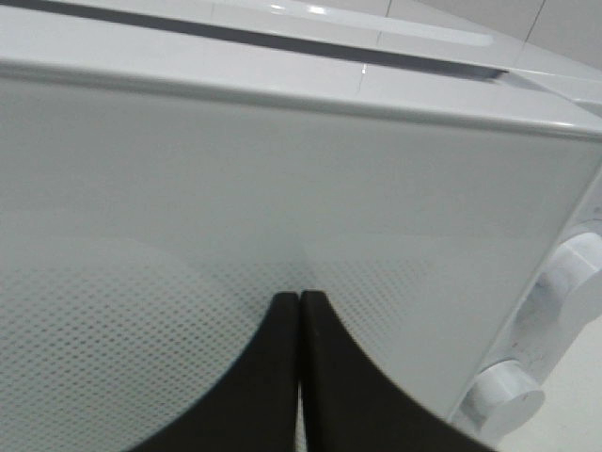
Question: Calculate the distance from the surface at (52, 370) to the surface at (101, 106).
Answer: 67 mm.

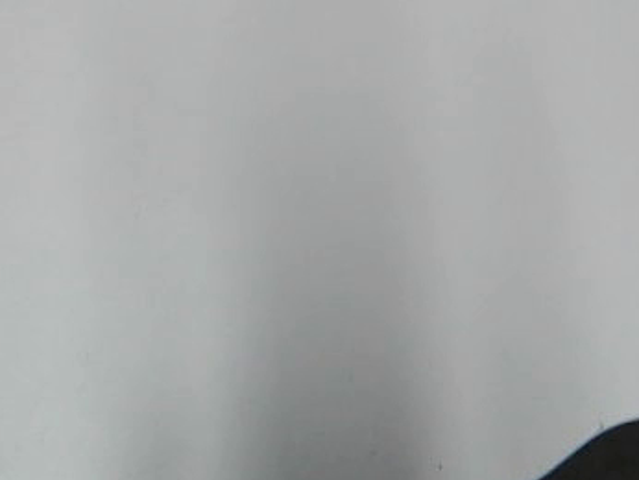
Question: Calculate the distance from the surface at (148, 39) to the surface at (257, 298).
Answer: 103 mm.

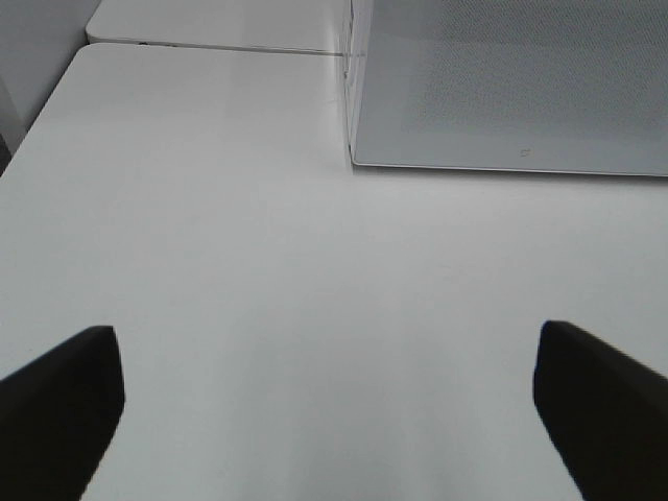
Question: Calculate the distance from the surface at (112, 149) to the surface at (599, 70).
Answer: 466 mm.

